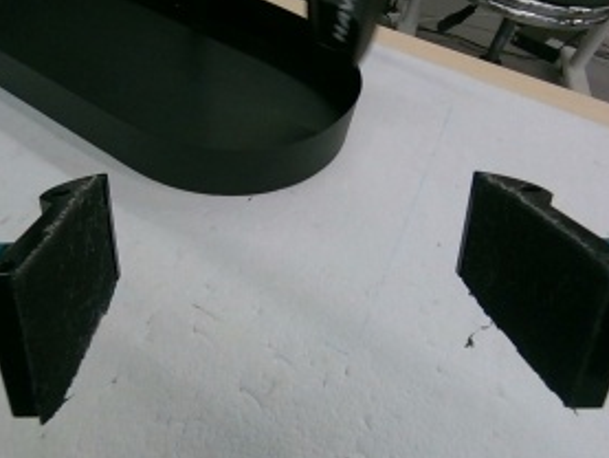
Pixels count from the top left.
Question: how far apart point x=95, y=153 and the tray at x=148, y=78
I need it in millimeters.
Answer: 74 mm

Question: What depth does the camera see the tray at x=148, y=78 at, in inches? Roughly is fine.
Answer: 11 in

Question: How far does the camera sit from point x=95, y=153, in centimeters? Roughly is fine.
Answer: 24 cm

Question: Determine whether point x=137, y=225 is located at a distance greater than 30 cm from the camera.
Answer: no

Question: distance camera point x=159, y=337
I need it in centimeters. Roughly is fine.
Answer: 18 cm

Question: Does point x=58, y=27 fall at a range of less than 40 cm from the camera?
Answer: yes

